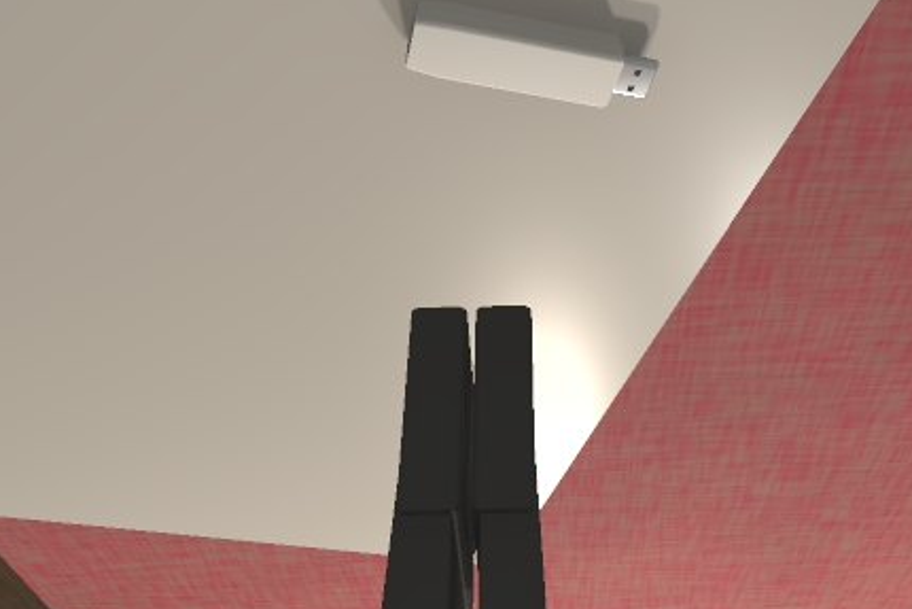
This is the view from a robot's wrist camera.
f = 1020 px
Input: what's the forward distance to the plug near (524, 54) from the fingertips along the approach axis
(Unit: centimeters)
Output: 6.3cm.
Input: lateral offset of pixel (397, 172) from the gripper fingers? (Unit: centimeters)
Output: 1.8cm to the left.
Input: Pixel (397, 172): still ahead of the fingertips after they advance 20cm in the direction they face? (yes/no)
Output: No.
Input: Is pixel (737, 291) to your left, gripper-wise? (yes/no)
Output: No.
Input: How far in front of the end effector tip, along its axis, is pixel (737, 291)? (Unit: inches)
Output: 2.9in.
